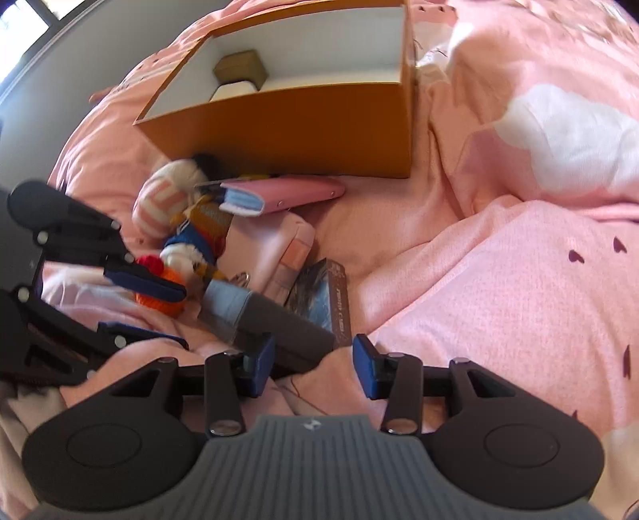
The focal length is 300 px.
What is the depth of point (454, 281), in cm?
16.7
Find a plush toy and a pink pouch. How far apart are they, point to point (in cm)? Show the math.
Plush toy: at (199, 232), depth ≈ 26.4 cm
Pink pouch: at (276, 248), depth ≈ 24.2 cm
Offset across the image ≈ 7.8 cm
Depth offset = 26.4 − 24.2 = 2.2 cm
Total distance = √(offset across the image² + depth offset²) = √(7.8² + 2.2²) = 8.1 cm
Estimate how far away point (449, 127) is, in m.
0.253
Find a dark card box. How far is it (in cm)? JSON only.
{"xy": [323, 296], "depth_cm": 23.4}
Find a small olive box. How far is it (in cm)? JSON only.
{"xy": [239, 67], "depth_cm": 35.6}
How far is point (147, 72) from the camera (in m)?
0.477
